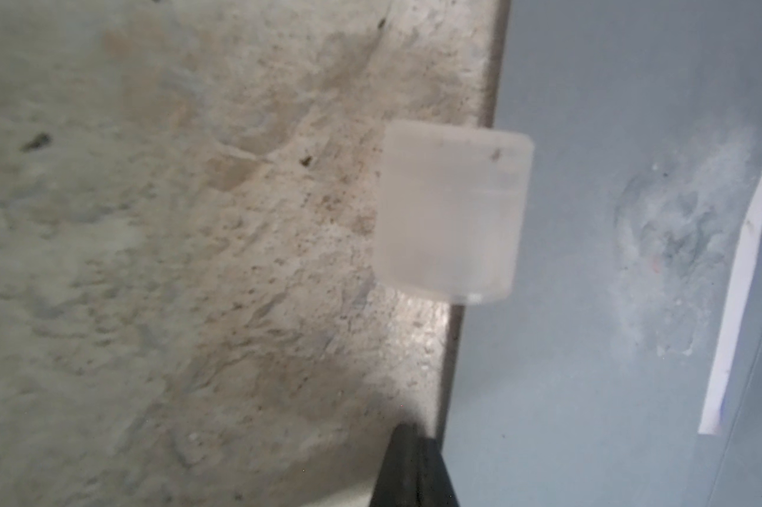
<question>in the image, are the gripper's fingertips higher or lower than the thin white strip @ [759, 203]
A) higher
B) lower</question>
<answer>B) lower</answer>
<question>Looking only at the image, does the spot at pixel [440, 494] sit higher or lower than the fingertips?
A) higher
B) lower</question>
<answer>B) lower</answer>
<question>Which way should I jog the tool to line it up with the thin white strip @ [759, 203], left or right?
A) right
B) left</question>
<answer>A) right</answer>
